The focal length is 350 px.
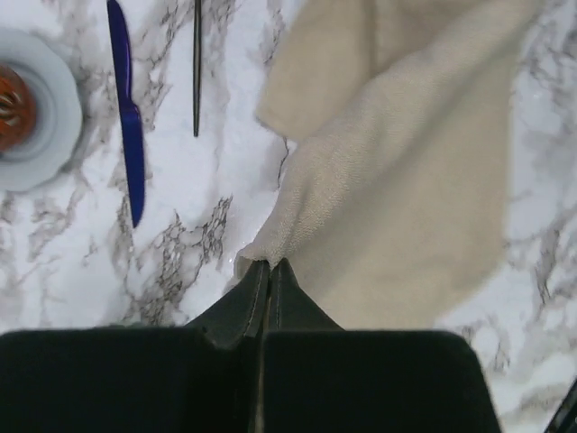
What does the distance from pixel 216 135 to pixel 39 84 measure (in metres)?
0.172

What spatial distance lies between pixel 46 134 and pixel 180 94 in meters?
0.134

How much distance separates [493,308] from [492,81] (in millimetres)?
210

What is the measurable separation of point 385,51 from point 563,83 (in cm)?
16.2

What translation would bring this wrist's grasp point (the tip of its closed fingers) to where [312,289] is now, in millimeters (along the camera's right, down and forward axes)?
(26, 45, 182)

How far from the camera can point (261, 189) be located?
33.9 cm

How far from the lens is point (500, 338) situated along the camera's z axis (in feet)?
1.109

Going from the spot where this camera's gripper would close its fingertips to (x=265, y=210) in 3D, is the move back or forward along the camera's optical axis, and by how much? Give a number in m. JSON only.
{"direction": "forward", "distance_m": 0.191}

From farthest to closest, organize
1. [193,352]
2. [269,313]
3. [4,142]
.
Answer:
1. [4,142]
2. [269,313]
3. [193,352]

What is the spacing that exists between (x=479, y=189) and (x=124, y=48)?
0.360m

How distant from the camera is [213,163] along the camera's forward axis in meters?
0.340

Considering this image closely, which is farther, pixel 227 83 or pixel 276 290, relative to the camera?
pixel 227 83

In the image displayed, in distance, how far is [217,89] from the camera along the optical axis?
33.3cm

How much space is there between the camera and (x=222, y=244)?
34.6cm

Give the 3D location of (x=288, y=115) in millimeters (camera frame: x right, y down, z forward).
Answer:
(-3, -99, 332)

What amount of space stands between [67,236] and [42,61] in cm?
16.6

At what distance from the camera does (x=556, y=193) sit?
0.324m

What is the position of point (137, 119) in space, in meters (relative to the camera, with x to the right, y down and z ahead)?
(-0.148, -0.098, 0.339)

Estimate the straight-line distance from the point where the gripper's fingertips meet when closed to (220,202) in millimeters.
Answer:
206

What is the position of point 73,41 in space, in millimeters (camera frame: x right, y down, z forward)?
(-210, -174, 338)

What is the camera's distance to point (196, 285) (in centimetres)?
35.0

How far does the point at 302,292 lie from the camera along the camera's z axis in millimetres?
100

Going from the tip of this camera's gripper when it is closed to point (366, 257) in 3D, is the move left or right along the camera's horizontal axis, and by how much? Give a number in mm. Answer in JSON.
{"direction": "right", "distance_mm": 77}

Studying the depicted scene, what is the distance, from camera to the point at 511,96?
12.55 inches

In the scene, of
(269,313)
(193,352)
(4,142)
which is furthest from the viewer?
(4,142)

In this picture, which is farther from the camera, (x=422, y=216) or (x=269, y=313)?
(x=422, y=216)

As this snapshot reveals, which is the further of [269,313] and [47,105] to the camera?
[47,105]
